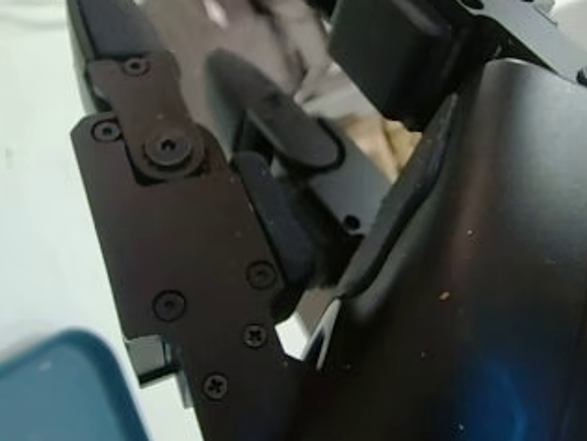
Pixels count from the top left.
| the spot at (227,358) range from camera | 2.9 inches |
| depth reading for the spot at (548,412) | 2.2 inches |
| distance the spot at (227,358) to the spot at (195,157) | 1.2 inches |
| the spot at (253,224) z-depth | 3.3 inches |
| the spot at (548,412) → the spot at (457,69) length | 2.3 inches |
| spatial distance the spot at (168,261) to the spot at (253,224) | 0.5 inches |
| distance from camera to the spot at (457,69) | 3.6 inches |
